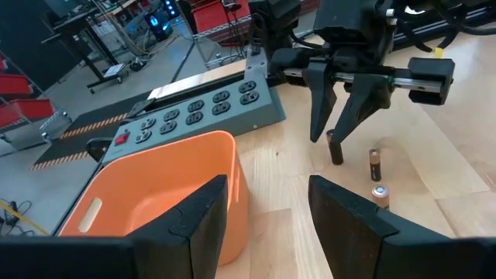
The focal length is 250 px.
<question>relative to the battery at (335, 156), is the orange bin at (143, 183) left or right in the picture?</question>
<answer>Left</answer>
<question>Will the fingertips stop short of the battery if the gripper is pushed forward 90 mm? Write 1 for yes and 0 for no.</question>
<answer>1</answer>
<question>If we drive the gripper forward 100 mm, do the fingertips stop short of the point where they'd be even with the orange bin at (143, 183)? Write 1 for yes and 0 for no.</question>
<answer>1</answer>
